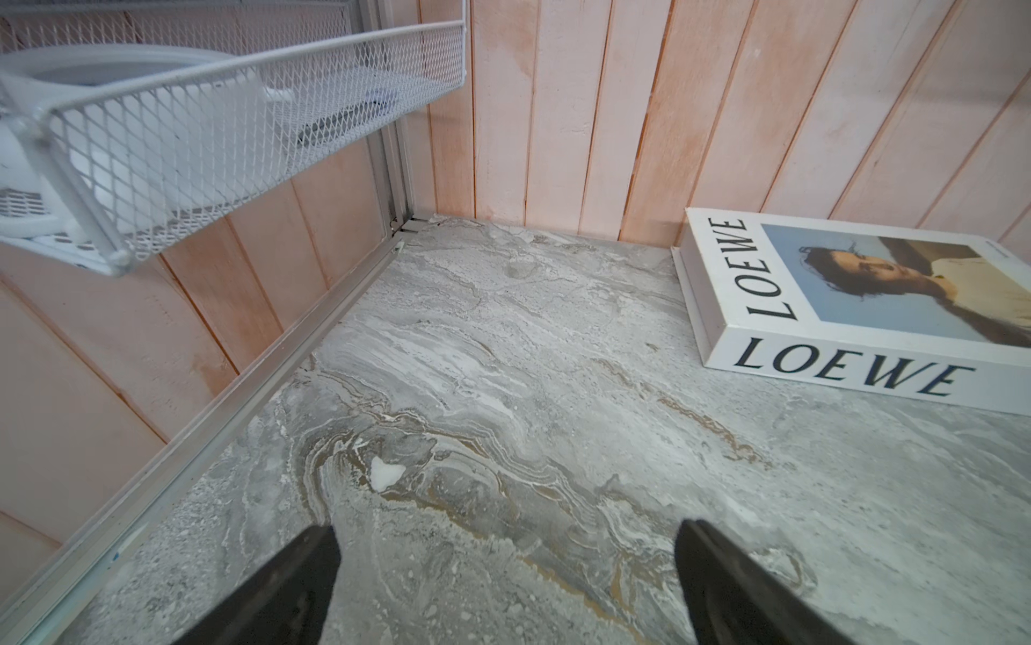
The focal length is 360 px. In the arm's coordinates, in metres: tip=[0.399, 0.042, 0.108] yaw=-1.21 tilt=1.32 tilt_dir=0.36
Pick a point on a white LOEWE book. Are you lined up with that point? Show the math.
White LOEWE book: at (886, 310)
Spot straight below the gripper: (503, 630)
Gap right in the picture ~ 0.271 m
Gap up in the picture ~ 0.162 m
Picture right, in the arm's axes = (cos(yaw), sin(yaw)) = (cos(-1.21), sin(-1.21)) = (0.353, -0.936)
Picture up, in the arm's axes = (-sin(yaw), cos(yaw)) = (0.936, 0.353)
Move = gap right * picture right + gap up * picture up = 0.271 * (0.353, -0.936) + 0.162 * (0.936, 0.353) = (0.247, -0.196) m
Goal = tip + move = (0.399, 0.042) + (0.247, -0.196) = (0.646, -0.154) m
Length of the move = sqrt(0.247**2 + (-0.196)**2) = 0.315 m
Lined up (within 0.02 m)? 0.315 >= 0.02, so no
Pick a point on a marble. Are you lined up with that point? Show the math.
Marble: at (506, 428)
Spot straight below the gripper: (503, 630)
Gap right in the picture ~ 0.001 m
Gap up in the picture ~ 0.097 m
Picture right, in the arm's axes = (cos(yaw), sin(yaw)) = (cos(-1.21), sin(-1.21)) = (0.353, -0.936)
Picture up, in the arm's axes = (-sin(yaw), cos(yaw)) = (0.936, 0.353)
Move = gap right * picture right + gap up * picture up = 0.001 * (0.353, -0.936) + 0.097 * (0.936, 0.353) = (0.091, 0.033) m
Goal = tip + move = (0.399, 0.042) + (0.091, 0.033) = (0.490, 0.075) m
Length of the move = sqrt(0.091**2 + 0.033**2) = 0.097 m
Lined up (within 0.02 m)? 0.097 >= 0.02, so no
